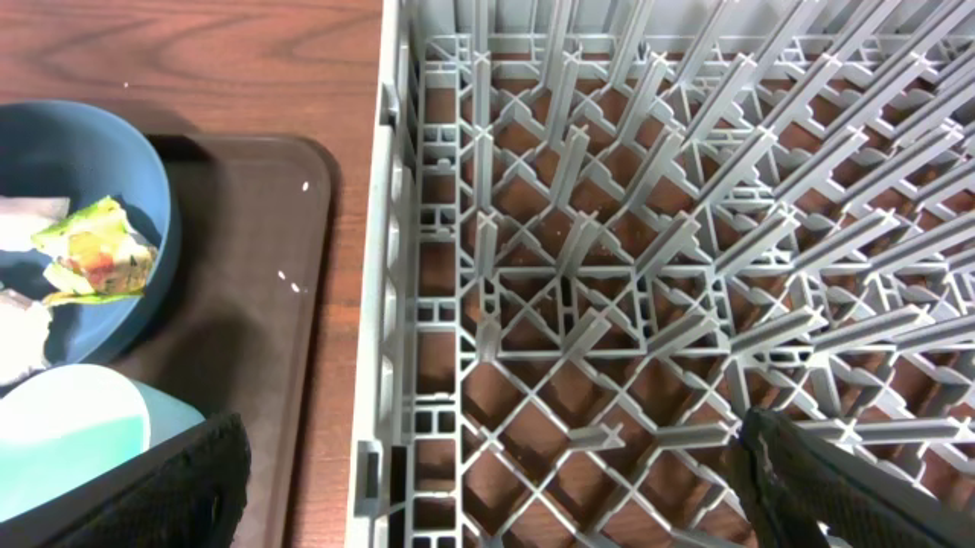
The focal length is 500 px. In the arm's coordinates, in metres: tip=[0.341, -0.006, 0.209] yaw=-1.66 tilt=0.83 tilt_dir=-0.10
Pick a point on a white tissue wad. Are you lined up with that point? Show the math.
White tissue wad: at (28, 213)
Going straight down, the gripper lands at: (479, 472)
Gap right in the picture ≈ -0.292 m
Gap up in the picture ≈ 0.152 m
Picture right, in the arm's axes = (cos(yaw), sin(yaw)) = (cos(-1.66), sin(-1.66)) = (-0.089, -0.996)
Picture up, in the arm's axes = (-sin(yaw), cos(yaw)) = (0.996, -0.089)
Move = gap right * picture right + gap up * picture up = -0.292 * (-0.089, -0.996) + 0.152 * (0.996, -0.089) = (0.177, 0.277) m
New position = tip + move = (0.341, -0.006) + (0.177, 0.277) = (0.518, 0.271) m
Distance to move = sqrt(0.177^2 + 0.277^2) = 0.329 m
Lined up (within 0.02 m)? 0.329 >= 0.02, so no
